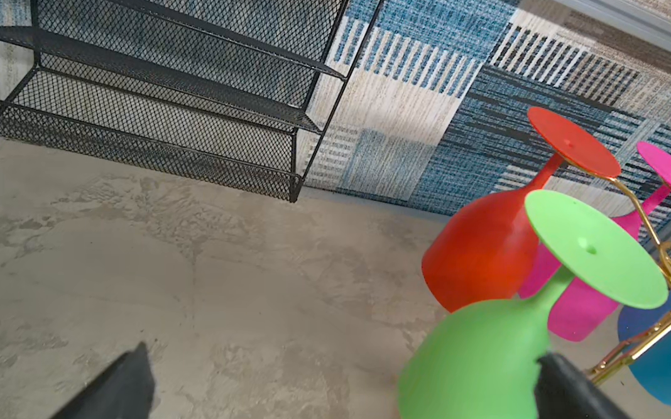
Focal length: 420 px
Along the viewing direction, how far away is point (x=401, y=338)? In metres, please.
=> 0.534 m
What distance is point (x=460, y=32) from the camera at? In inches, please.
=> 21.1 in
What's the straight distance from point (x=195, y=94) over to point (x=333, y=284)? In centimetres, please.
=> 27.4 cm
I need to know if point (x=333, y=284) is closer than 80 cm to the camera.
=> yes
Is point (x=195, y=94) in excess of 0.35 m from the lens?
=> yes
